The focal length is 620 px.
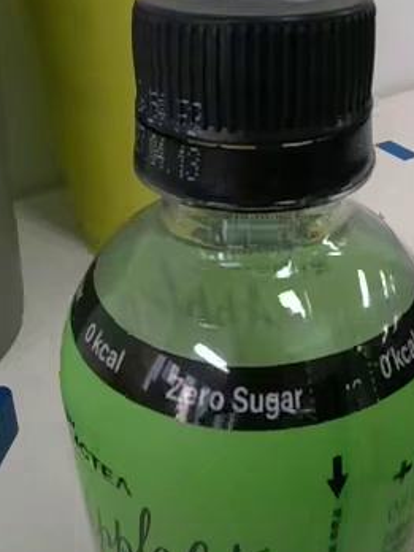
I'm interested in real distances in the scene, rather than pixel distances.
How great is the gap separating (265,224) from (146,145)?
18mm

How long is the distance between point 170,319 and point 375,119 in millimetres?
544

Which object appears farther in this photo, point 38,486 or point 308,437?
point 38,486

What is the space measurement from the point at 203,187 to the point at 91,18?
249mm

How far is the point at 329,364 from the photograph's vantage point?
0.078 meters

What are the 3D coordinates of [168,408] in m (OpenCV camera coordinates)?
(-0.005, 0.016, 0.080)

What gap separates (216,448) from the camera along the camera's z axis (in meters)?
0.078

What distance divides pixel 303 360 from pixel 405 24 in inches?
23.95

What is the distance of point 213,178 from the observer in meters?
0.074

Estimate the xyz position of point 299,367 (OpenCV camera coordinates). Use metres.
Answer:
(0.011, 0.011, 0.077)

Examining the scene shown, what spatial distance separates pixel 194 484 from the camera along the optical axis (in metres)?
0.081

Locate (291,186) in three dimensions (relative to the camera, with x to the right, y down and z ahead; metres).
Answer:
(0.010, -0.011, 0.073)

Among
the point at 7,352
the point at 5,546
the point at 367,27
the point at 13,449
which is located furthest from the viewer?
the point at 7,352

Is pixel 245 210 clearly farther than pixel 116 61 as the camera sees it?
No

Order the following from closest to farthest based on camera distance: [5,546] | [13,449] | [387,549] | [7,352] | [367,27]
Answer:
[367,27] < [387,549] < [5,546] < [13,449] < [7,352]

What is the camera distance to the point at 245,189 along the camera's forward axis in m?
0.073

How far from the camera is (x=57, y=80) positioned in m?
0.332

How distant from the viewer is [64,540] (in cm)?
24.5

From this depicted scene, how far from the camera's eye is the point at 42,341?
13.34 inches

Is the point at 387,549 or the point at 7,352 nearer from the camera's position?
the point at 387,549

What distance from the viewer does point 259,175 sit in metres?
0.072
